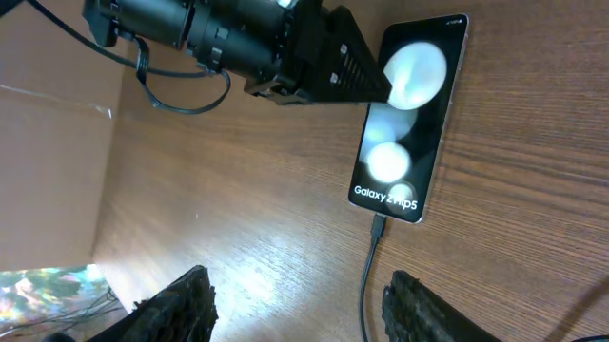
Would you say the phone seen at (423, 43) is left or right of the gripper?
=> right
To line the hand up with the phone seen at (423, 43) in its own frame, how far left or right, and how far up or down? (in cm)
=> 9.9 right; 6.1 up
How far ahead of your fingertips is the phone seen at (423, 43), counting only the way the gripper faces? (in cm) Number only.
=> 20.2
